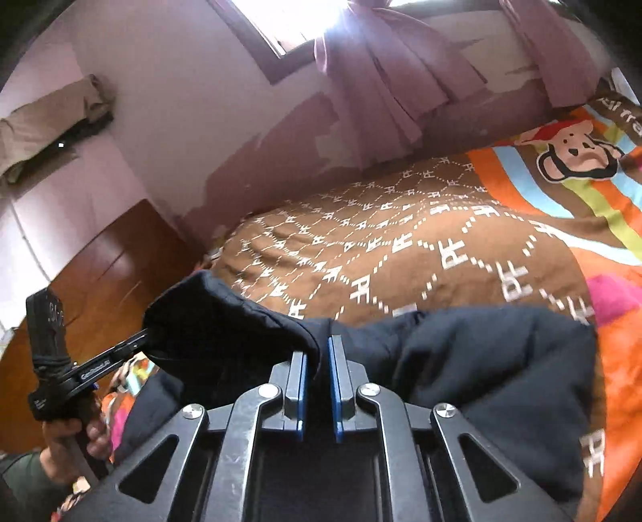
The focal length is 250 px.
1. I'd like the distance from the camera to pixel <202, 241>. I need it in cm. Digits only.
118.2
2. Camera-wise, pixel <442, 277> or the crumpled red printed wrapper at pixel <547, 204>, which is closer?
Crumpled red printed wrapper not visible.
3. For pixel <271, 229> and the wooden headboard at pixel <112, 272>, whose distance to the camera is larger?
wooden headboard at pixel <112, 272>
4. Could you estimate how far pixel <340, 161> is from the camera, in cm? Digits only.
75.8
